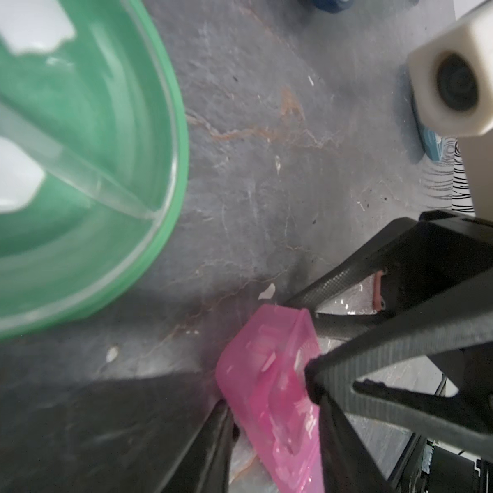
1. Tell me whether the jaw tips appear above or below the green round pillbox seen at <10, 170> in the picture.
below
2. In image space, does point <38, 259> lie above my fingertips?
yes
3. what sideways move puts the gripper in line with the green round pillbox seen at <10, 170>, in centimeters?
4.8 to the left
